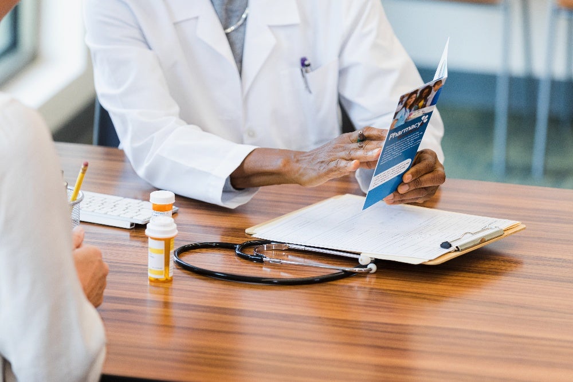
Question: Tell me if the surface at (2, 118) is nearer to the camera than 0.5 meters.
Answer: No

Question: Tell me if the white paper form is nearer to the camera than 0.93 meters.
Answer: No

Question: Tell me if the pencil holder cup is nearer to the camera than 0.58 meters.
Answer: No

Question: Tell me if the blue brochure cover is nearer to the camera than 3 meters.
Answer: Yes

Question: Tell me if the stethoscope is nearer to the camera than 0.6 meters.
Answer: No

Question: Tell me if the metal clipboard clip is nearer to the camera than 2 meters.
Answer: Yes

